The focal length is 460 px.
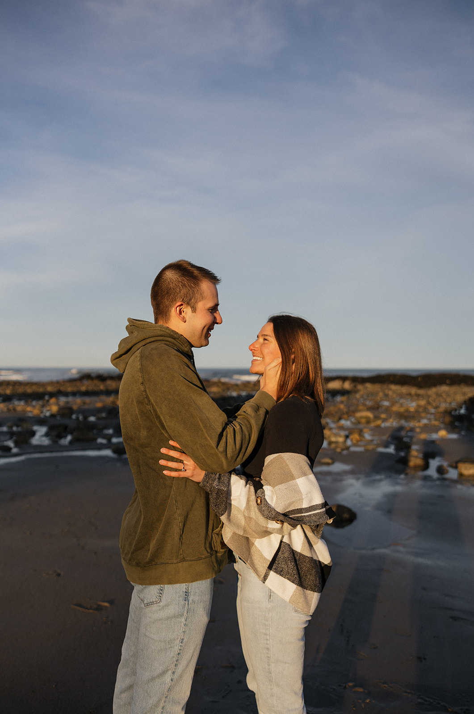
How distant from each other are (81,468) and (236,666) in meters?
5.90

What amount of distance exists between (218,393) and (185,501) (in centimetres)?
2619

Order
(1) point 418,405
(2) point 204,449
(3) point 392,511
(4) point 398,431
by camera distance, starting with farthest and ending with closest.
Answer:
(1) point 418,405 > (4) point 398,431 > (3) point 392,511 > (2) point 204,449

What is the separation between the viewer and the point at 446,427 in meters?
14.7

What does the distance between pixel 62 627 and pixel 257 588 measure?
2.49m

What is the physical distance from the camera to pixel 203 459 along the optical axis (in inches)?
82.7

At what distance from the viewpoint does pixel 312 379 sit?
257cm

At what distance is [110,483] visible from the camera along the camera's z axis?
25.2 feet

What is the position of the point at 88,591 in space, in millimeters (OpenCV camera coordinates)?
(-1392, 2207, 4359)

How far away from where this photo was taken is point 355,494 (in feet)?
24.3

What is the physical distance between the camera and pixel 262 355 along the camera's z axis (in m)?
2.69

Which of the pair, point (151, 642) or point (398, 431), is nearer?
point (151, 642)

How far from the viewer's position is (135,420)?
2277 millimetres

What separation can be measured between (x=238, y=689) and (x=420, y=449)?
9071 millimetres

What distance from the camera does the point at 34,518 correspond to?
607 cm

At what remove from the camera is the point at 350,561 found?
5.08 m

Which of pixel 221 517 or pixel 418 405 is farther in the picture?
pixel 418 405

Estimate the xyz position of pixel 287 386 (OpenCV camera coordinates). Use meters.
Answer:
(0.27, 0.16, 2.53)

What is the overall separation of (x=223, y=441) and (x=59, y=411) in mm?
16678

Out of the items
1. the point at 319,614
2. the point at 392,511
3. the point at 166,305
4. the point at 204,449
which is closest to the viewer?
the point at 204,449

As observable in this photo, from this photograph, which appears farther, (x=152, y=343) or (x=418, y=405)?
(x=418, y=405)

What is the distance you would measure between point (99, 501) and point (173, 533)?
5087 millimetres

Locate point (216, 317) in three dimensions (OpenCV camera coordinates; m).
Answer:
(-0.12, -0.23, 2.68)
